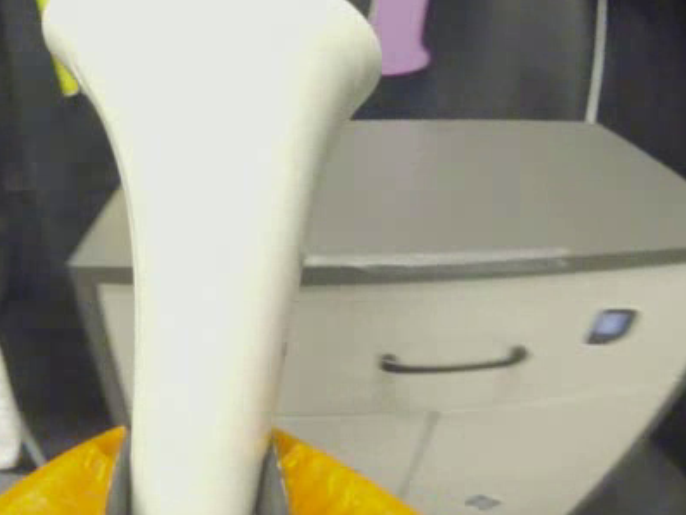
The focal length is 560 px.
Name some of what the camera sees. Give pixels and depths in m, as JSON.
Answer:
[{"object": "grey cabinet", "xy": [500, 273], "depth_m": 0.344}]

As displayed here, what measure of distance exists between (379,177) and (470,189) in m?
0.074

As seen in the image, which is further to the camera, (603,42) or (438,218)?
(603,42)

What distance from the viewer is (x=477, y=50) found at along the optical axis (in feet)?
2.666

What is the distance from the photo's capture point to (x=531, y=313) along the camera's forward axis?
0.372 metres

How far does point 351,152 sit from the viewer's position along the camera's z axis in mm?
490

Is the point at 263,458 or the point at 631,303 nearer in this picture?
the point at 263,458

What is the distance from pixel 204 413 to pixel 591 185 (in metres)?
0.420

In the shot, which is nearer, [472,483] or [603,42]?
[472,483]

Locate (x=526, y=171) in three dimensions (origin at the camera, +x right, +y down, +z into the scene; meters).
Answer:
(0.160, -0.079, 0.455)

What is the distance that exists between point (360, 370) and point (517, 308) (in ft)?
0.388

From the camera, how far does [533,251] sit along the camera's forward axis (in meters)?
0.340

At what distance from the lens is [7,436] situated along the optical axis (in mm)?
421

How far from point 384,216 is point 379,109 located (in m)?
0.543

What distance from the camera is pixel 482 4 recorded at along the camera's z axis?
0.773 meters

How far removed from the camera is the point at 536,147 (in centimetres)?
51.5

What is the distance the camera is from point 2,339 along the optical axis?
0.415 m

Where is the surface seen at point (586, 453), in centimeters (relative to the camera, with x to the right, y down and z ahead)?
(26.6, 23.2, 50.3)
